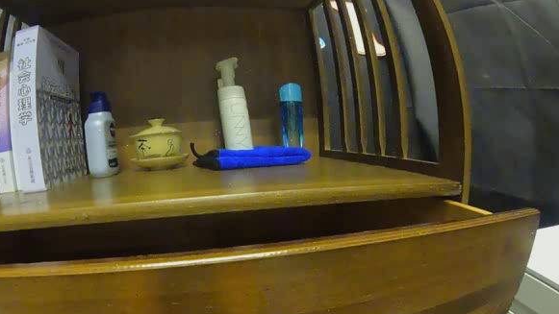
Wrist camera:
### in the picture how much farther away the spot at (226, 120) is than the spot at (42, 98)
17.5 cm

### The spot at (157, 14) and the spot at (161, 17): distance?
1.1 cm

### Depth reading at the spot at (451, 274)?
16.2 cm

